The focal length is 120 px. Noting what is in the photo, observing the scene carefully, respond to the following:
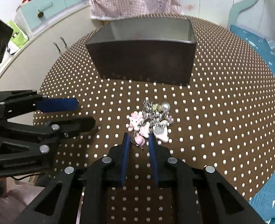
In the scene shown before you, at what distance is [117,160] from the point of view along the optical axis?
83mm

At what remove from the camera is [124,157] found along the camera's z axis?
0.285 ft

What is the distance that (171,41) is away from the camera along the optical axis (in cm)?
11.1

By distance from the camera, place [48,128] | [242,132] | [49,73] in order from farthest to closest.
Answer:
[49,73]
[242,132]
[48,128]

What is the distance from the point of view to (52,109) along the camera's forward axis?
0.420ft

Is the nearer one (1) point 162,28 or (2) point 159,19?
(1) point 162,28

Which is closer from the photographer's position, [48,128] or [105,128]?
[48,128]

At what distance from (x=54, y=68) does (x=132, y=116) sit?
0.265 meters

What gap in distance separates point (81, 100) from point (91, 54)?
0.070 m

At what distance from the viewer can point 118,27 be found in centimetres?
16.2

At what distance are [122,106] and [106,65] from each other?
0.065 meters

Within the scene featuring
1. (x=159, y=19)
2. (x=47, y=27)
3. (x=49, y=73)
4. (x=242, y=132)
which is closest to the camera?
(x=242, y=132)

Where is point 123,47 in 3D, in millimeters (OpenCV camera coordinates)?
(-17, -76, 132)

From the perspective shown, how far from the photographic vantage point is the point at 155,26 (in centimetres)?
14.0

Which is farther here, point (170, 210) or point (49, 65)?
point (49, 65)

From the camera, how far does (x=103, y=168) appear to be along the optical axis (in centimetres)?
7.0

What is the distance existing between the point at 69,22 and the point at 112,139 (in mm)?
1015

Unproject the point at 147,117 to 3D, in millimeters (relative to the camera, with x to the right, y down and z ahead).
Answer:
(11, 6, 142)

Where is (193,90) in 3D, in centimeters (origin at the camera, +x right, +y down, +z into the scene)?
(7.7, -2.8, 15.5)

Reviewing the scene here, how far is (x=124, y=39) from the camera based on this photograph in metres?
0.123

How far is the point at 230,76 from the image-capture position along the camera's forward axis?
0.517 ft

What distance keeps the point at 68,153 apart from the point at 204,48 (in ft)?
0.983

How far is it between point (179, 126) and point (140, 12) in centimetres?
90.2
